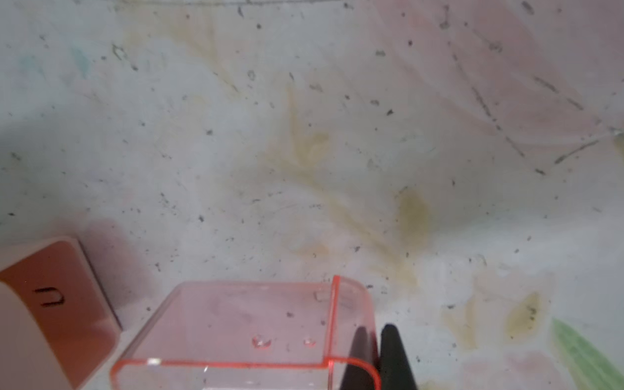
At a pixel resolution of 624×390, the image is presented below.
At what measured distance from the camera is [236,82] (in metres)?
0.12

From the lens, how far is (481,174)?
106 mm

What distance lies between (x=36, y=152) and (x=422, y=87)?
0.495 feet

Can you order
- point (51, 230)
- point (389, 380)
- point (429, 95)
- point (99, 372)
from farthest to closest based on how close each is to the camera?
point (99, 372) > point (51, 230) > point (429, 95) > point (389, 380)

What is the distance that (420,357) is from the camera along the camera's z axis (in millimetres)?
141

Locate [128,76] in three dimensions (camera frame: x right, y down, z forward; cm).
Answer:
(-6.3, -4.0, 12.8)

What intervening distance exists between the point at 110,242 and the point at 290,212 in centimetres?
8.0

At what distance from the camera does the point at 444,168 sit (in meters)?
0.11

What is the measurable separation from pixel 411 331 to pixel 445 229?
0.150 ft

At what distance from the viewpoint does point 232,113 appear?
0.401 feet

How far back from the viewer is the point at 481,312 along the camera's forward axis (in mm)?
126

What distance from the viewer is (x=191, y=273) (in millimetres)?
154

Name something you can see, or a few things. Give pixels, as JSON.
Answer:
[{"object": "clear pink tray", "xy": [235, 354]}]

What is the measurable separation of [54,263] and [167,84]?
0.09m

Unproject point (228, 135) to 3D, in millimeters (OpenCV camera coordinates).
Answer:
(-29, -21, 126)

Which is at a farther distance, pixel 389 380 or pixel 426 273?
pixel 426 273

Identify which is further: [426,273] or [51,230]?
[51,230]

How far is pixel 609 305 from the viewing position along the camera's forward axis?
0.11 meters
